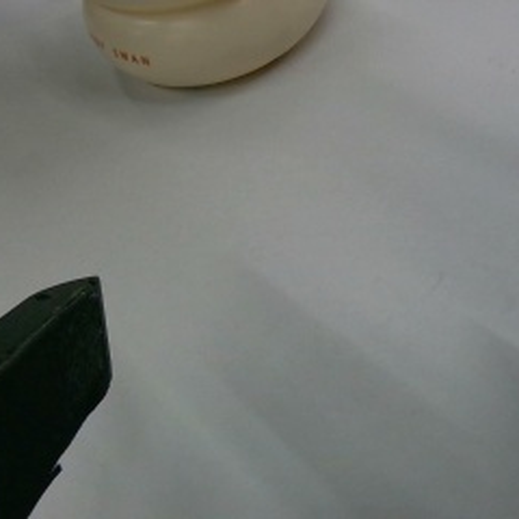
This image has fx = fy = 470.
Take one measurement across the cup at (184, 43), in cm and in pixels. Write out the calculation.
Real size ≈ 7.6 cm
Edge pixels: (96, 43), (295, 43)
Size in the image = 295 − 96 = 199 px
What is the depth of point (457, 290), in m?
0.126
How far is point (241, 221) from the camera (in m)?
0.151
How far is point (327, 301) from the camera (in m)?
0.131
